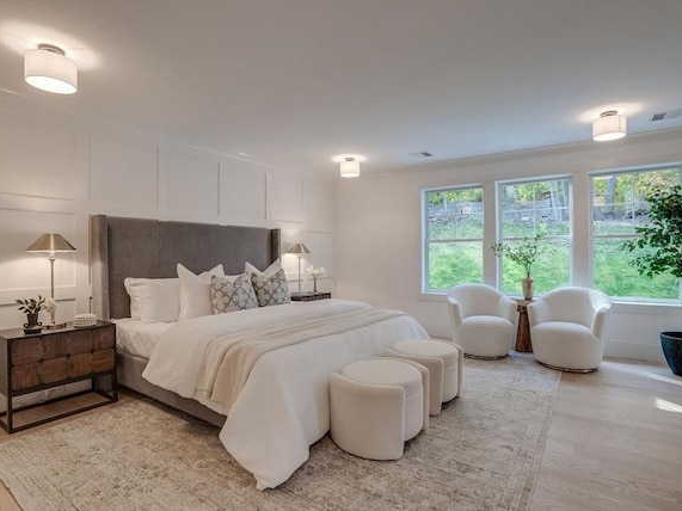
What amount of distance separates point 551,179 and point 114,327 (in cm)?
530

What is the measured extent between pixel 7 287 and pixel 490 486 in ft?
12.6

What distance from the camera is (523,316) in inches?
181

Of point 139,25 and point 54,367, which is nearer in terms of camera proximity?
point 139,25

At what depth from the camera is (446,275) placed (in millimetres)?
5662

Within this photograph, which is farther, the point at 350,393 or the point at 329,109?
the point at 329,109

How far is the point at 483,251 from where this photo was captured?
17.4 ft

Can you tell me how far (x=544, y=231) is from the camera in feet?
16.1

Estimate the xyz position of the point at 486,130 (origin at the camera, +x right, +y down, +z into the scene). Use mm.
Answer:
(1616, -1379, 4022)

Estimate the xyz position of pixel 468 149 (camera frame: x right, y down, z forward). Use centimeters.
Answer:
(168, -139, 478)

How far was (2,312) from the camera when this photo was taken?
3.07m

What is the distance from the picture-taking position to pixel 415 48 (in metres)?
2.40

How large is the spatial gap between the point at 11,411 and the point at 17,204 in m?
1.62

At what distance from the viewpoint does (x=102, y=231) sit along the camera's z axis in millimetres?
3482

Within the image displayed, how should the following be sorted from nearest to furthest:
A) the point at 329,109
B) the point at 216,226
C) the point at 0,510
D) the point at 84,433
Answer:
1. the point at 0,510
2. the point at 84,433
3. the point at 329,109
4. the point at 216,226

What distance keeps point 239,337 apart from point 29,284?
80.6 inches

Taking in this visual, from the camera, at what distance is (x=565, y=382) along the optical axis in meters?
3.55

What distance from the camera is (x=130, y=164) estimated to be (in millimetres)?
3863

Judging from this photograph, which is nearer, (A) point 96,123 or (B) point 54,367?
(B) point 54,367

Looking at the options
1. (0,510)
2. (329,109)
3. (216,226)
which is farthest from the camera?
(216,226)

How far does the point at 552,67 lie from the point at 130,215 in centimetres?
400

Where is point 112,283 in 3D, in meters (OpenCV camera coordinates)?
(-2.18, 0.27, 3.59)

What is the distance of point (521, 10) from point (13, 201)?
3.95 meters
